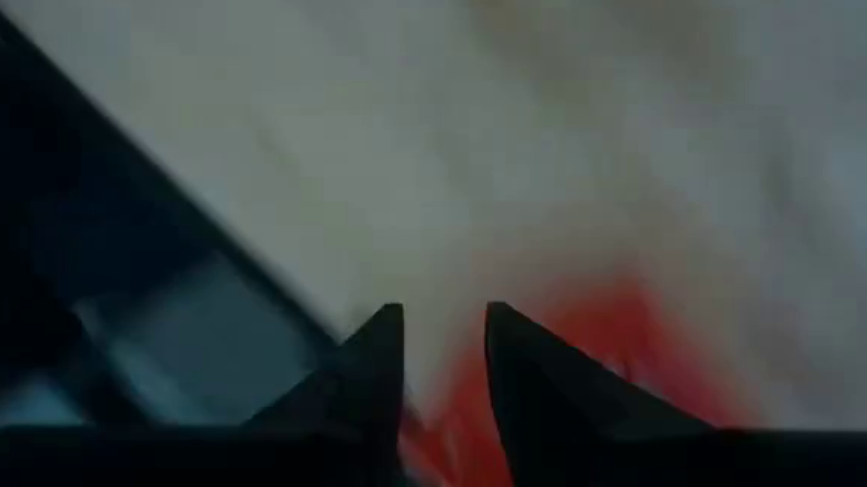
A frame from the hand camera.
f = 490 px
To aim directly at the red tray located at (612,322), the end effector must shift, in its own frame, down.
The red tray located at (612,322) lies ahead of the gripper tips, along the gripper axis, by 8 centimetres.
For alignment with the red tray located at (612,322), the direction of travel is right.
